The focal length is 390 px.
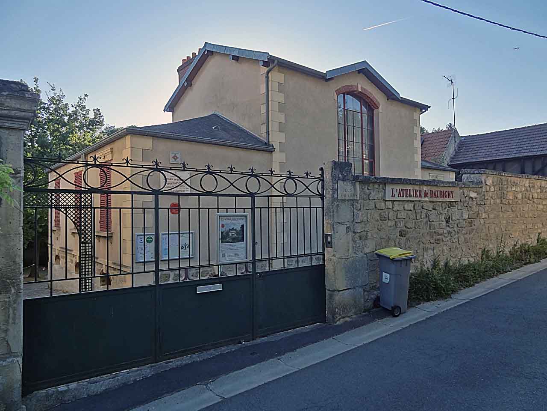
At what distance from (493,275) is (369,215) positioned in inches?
178

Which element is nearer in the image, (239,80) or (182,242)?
(182,242)

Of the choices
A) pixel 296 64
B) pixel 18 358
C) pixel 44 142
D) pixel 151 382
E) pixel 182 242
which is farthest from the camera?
pixel 44 142

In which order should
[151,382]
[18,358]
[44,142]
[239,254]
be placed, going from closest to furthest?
[18,358]
[151,382]
[239,254]
[44,142]

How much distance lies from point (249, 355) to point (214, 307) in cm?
75

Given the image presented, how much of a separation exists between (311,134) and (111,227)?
5587 mm

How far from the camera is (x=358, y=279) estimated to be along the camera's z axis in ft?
21.5

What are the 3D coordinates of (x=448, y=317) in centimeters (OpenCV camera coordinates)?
(286, 183, 643)

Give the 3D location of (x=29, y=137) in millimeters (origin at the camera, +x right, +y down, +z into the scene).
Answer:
(-11898, -3321, 19188)

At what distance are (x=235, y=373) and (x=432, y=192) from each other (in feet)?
18.4

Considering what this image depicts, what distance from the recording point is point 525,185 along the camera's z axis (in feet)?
38.6

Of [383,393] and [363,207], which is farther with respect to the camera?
[363,207]

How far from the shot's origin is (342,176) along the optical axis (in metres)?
6.36

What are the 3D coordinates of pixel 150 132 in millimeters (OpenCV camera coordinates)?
(-2418, -1442, 7750)

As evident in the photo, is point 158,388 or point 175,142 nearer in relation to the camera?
point 158,388

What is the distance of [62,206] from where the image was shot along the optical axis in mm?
4105

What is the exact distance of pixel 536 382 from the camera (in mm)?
4105

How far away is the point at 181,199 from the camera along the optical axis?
8.09 m

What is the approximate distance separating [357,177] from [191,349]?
3720 mm

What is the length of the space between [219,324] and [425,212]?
4.94 metres

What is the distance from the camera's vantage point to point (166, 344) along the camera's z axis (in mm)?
4734

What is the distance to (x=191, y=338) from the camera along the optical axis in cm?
494

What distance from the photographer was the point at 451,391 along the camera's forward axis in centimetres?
398
